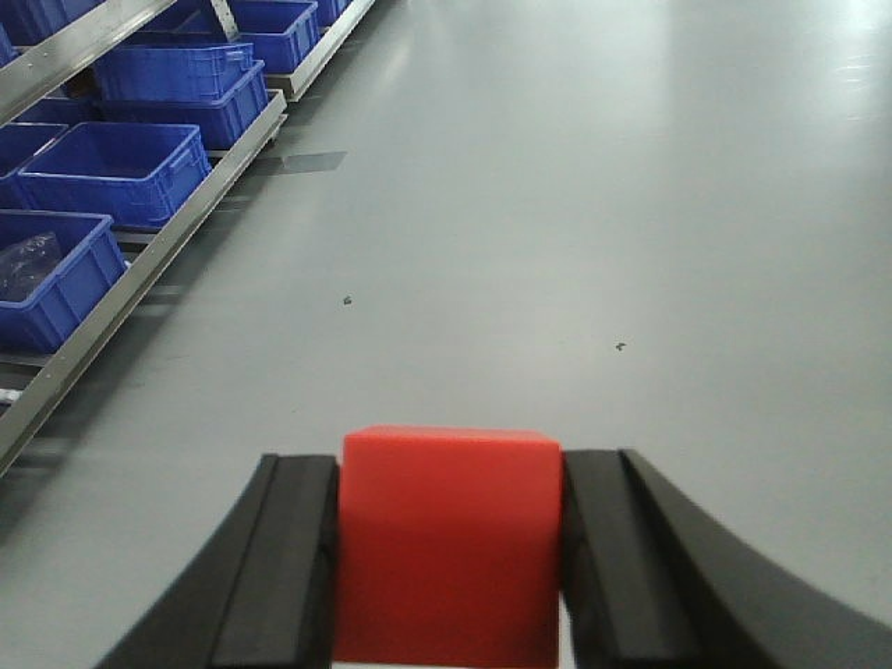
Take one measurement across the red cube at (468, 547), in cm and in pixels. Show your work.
True span: about 3.5 cm
Endpoints: (338, 543), (558, 550)
Span in pixels = sqrt((558 - 338)^2 + (550 - 543)^2) = 220 px
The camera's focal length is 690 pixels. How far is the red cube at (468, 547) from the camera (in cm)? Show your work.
Depth = focal length * true span / span in pixels = 690 * 3.5 / 220 = 11.0 cm
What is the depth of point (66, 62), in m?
1.645
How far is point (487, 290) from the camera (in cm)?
173.6
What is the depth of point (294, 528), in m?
0.101
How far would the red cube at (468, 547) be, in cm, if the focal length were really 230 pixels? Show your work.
Depth = focal length * true span / span in pixels = 230 * 3.5 / 220 = 3.7 cm
